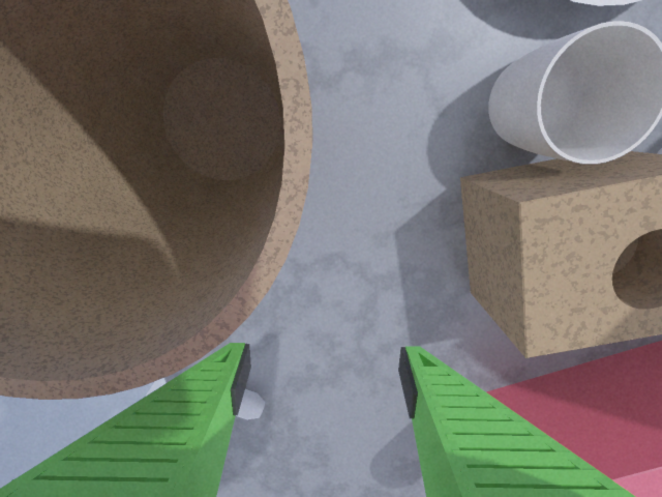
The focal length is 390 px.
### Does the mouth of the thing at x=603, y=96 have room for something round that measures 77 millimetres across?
No.

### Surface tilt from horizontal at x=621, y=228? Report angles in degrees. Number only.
0

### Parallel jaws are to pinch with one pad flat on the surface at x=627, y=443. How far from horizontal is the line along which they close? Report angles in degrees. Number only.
0

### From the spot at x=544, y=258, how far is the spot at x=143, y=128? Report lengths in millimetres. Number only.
163

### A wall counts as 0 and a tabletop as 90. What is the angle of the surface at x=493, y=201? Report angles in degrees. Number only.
0

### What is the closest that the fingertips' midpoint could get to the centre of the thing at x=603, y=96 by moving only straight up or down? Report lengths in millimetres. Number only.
123

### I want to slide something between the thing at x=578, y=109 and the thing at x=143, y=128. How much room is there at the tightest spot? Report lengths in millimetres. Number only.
82

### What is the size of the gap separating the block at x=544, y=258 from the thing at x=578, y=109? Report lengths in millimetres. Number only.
5

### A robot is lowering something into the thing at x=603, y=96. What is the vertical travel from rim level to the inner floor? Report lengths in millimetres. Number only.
43

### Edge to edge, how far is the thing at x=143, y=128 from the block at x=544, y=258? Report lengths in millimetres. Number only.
76

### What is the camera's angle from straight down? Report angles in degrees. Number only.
18

